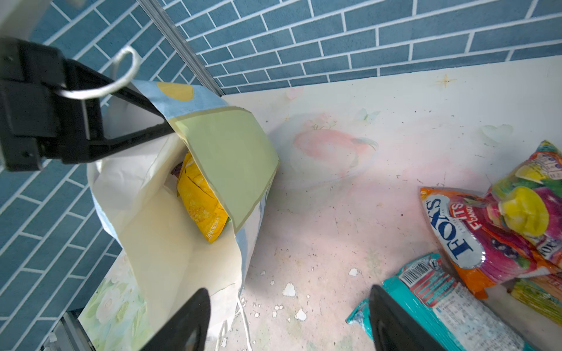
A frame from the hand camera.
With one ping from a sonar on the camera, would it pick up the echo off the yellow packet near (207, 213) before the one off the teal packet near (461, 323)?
no
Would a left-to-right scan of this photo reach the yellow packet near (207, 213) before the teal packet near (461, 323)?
yes
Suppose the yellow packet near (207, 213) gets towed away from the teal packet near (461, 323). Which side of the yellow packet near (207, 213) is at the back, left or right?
right
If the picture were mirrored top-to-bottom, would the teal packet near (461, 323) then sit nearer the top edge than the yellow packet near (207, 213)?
yes
